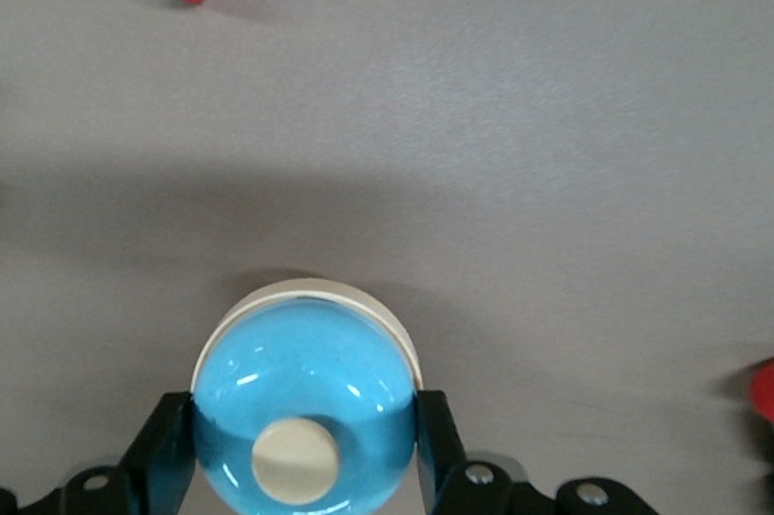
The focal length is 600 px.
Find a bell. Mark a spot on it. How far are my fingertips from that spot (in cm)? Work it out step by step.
Where the fingertips would meet: at (302, 418), depth ≈ 16.4 cm
Bell: at (303, 425), depth ≈ 13.0 cm
Ahead = object depth - fingertip depth = 13.0 - 16.4 = -3.4 cm
Right of the fingertips ≈ 0.2 cm
Down from the fingertips ≈ -1.1 cm
Straight-line distance = √(ahead² + right² + down²) = √((-3.4)² + 0.2² + (-1.1)²) = 3.6 cm
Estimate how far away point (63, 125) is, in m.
0.195
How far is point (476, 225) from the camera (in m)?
0.195
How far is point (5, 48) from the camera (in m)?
0.193
